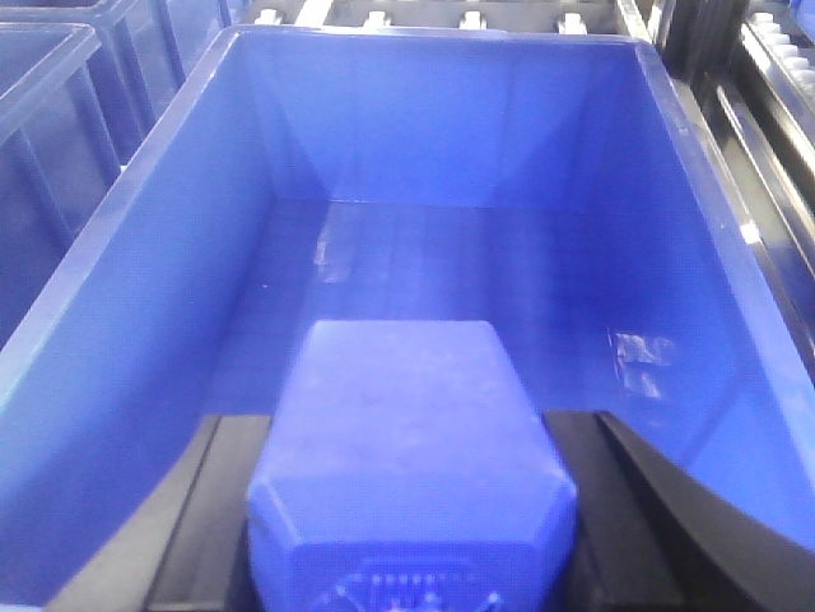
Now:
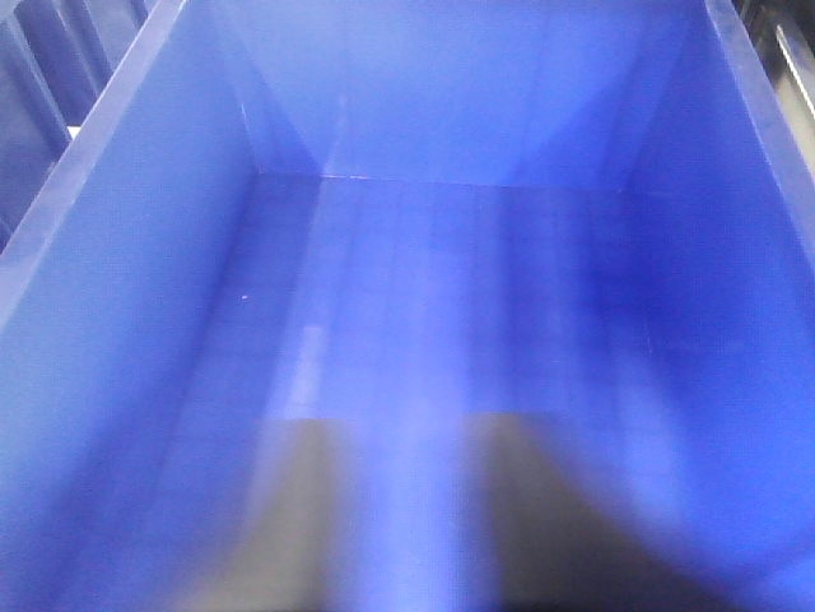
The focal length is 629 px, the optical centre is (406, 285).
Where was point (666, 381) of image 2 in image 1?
[619, 352]
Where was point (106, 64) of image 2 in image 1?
[150, 113]
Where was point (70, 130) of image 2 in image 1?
[121, 163]
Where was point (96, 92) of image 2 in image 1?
[142, 135]
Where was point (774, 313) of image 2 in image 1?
[684, 266]
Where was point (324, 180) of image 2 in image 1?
[332, 203]
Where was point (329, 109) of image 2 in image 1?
[337, 142]
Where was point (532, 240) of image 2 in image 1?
[509, 249]
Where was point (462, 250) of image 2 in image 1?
[449, 257]
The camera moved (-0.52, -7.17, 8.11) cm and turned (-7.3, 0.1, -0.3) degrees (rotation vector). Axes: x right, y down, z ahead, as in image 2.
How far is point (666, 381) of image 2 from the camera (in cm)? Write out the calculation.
Match in image 1: (619, 352)
Lens distortion: small
With the camera's turn undone = (619, 352) rotated by (7.3, -0.1, 0.3) degrees = (616, 273)
Shift in y = 273 - 381 = -108 px
Pixels from centre = 273 - 285 = -12 px
Depth = (focal length * move down - pixels from centre * move ahead) / shift = (629 * (-7.17) - (-12) * 8.11) / (-108) = (-4509.93 - (-97.32)) / (-108) = -4412.61 / (-108) = 40.9 cm
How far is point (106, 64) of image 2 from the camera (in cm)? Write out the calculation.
Match in image 1: (150, 113)
Lens distortion: small
With the camera's turn undone = (150, 113) rotated by (7.3, -0.1, 0.3) degrees = (138, 22)
Shift in y = 22 - 64 = -42 px
Pixels from centre = 22 - 285 = -263 px
Depth = (focal length * move down - pixels from centre * move ahead) / shift = (629 * (-7.17) - (-263) * 8.11) / (-42) = (-4509.93 - (-2132.93)) / (-42) = -2377 / (-42) = 56.6 cm
